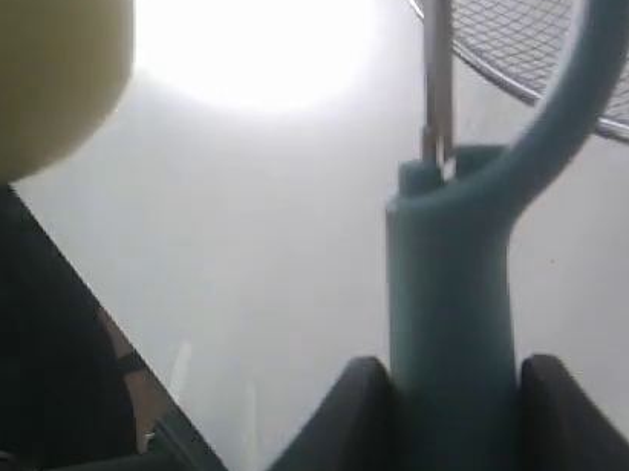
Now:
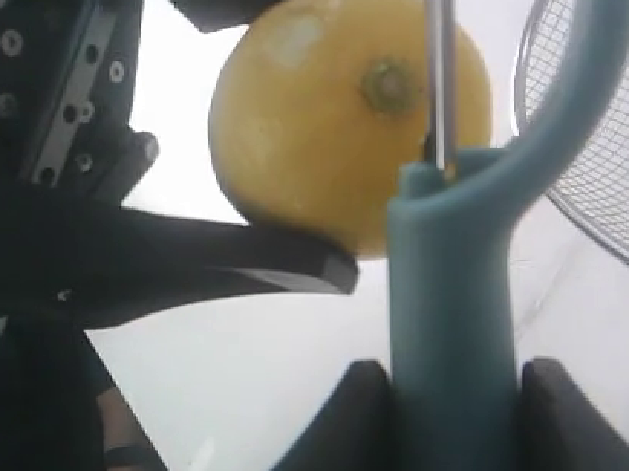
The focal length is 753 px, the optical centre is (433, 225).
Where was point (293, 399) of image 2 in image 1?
[248, 296]
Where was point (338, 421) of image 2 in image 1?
on the gripper
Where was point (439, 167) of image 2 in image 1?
moved
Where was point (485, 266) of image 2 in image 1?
moved
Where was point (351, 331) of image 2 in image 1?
[289, 217]
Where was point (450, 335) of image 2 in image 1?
moved
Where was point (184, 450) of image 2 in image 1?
[163, 358]
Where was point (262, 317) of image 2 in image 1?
[207, 214]
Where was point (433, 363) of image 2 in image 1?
moved
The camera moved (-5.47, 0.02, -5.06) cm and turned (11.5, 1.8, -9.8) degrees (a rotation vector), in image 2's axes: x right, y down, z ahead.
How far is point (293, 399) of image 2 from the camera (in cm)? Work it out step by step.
In image 1: (248, 296)
Lens distortion: small
With the camera's turn undone = (248, 296) rotated by (-11.5, -1.8, 9.8) degrees = (192, 417)
Shift in x = 192 − 293 = -101 px
Pixels from centre = 192 − 433 = -241 px
Depth = (focal length × move right − pixels from centre × move ahead) / shift = (753 × (-5.47) − (-241) × (-5.06)) / (-101) = (-4118.91 − 1219.46) / (-101) = -5338.37 / (-101) = 52.9 cm
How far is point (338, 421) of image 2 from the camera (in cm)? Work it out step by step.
In image 1: it moves with the camera, so can't triangulate
Depth by eye ≈ 9.3 cm
